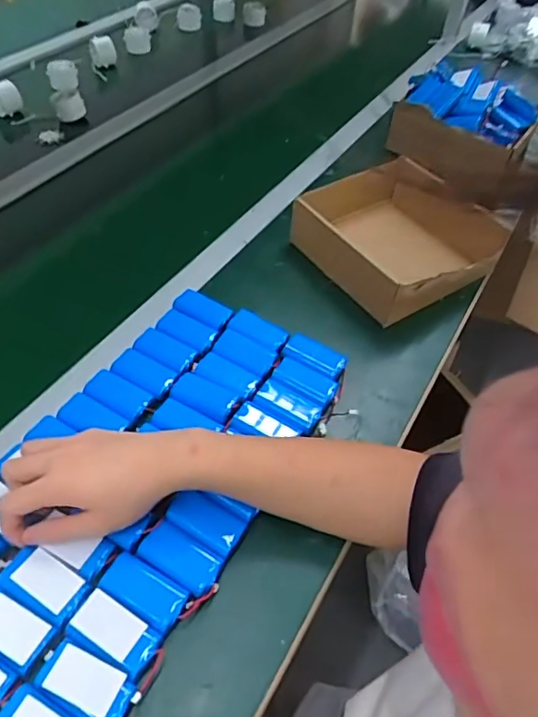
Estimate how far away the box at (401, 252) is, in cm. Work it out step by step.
Endpoints: (290, 243), (511, 230)
Physical size: about 28.6 cm
Size in the image = sqrt((511 - 290)^2 + (243 - 230)^2) = 221 px
Focal length: about 560 px
Distance = focal length * physical size / size in the image = 560 * 28.6 / 221 = 72.5 cm
